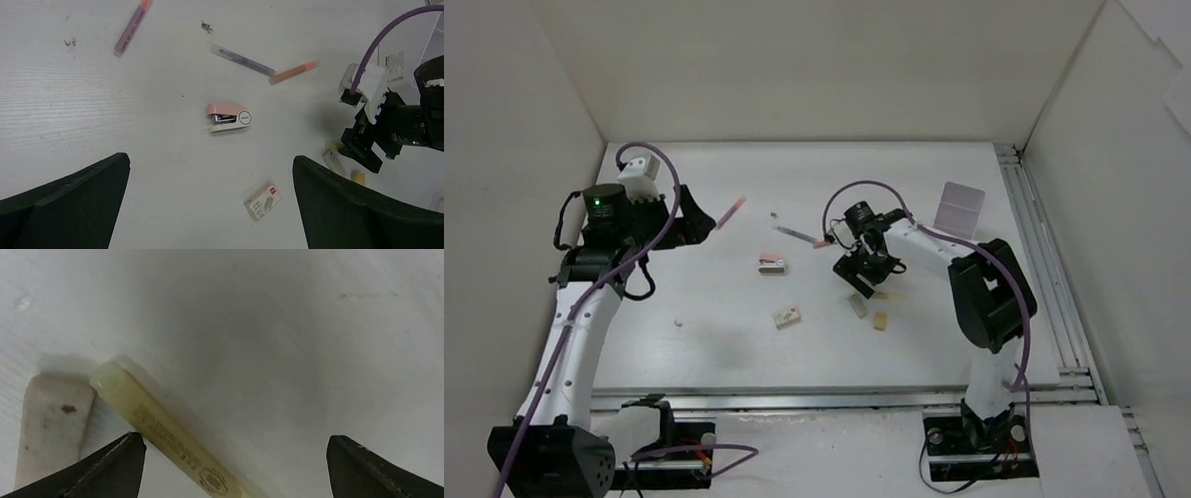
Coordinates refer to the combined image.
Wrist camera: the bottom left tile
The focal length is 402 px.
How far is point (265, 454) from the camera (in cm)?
16.6
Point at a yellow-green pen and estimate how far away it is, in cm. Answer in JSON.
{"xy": [185, 448], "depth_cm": 15.2}
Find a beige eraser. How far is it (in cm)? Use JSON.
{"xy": [54, 429], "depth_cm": 13.3}
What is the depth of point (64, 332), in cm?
12.2
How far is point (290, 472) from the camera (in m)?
0.174
